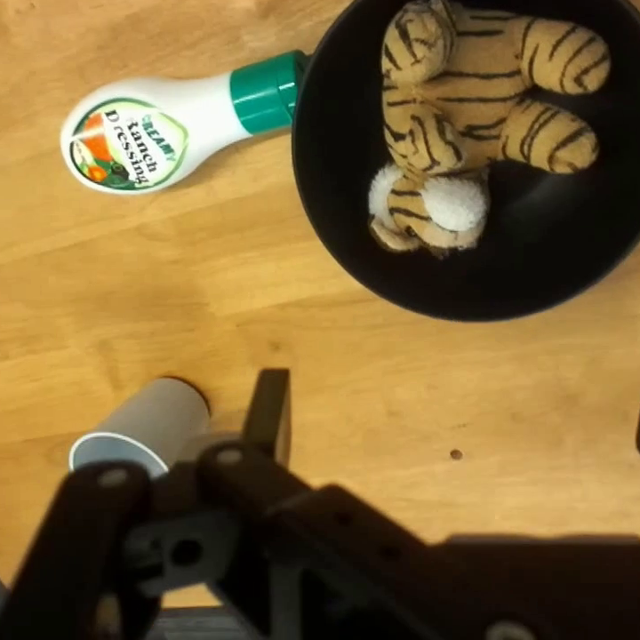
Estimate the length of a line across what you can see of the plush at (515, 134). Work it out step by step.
Physical size ≈ 9.6 cm
Edges: (384, 123), (597, 141)
Size in pixels = sqrt((597 - 384)^2 + (141 - 123)^2) = 214 px
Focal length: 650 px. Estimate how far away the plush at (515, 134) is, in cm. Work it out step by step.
Distance = focal length * physical size / size in pixels = 650 * 9.6 / 214 = 29.2 cm
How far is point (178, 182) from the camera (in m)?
0.411
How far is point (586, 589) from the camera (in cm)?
8.6
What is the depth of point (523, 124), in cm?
30.1
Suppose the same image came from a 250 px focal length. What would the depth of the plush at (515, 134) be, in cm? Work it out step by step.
Distance = focal length * physical size / size in pixels = 250 * 9.6 / 214 = 11.2 cm
